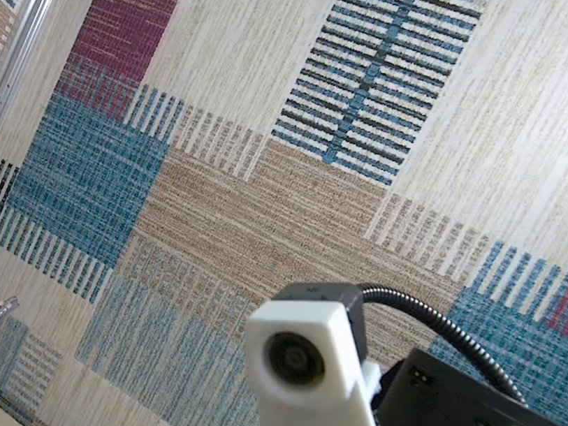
true distance pixel (382, 276) to pixel (186, 265) = 24.9cm.
true distance pixel (450, 406) to pixel (230, 339) = 44.9cm.
true distance pixel (491, 26) to pixel (205, 38) = 34.0cm.
nearer of pixel (205, 38) and pixel (275, 308) = Pixel (275, 308).
pixel (382, 276) depth from viewpoint = 66.8cm.
pixel (186, 265) depth from viewpoint = 66.5cm.
